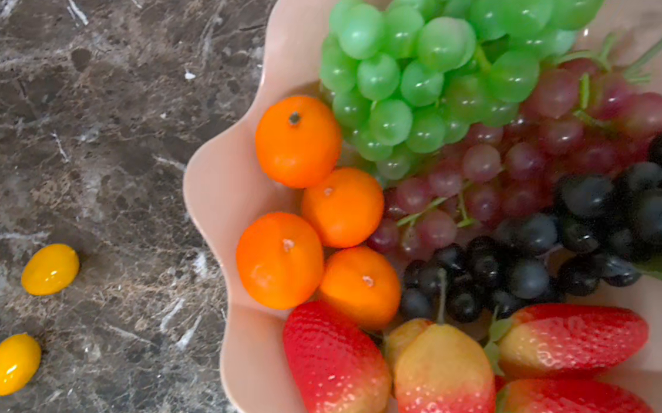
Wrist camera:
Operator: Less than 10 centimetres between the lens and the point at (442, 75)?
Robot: No.
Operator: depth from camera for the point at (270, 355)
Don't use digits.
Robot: Eighteen centimetres.
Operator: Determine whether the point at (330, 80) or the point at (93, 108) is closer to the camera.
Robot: The point at (330, 80).
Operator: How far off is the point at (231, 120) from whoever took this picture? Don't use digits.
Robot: Twenty-seven centimetres.
